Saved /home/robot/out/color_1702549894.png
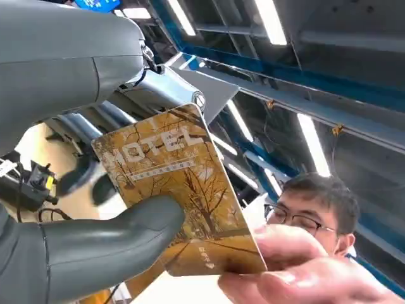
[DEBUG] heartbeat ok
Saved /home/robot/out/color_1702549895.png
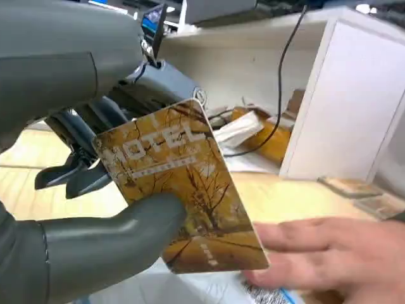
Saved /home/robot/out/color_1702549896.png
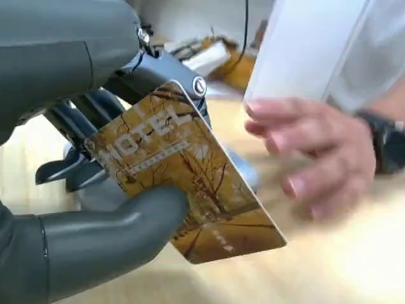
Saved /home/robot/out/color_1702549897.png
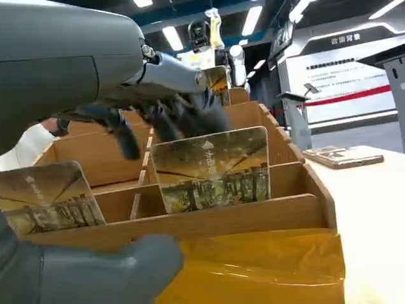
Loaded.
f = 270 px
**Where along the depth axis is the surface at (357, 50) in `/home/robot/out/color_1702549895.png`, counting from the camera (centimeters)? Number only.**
39.4

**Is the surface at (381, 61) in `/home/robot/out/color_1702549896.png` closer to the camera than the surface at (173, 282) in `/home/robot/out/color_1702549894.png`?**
No.

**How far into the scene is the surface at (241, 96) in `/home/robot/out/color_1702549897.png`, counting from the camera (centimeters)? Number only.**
26.8

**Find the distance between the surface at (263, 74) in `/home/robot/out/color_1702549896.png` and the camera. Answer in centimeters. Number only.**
45.7

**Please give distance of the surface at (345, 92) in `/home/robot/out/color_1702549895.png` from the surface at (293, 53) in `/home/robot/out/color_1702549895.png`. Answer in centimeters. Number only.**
28.0

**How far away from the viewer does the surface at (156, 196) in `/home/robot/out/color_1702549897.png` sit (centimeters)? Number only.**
16.5

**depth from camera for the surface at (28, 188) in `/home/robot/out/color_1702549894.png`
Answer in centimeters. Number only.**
53.6

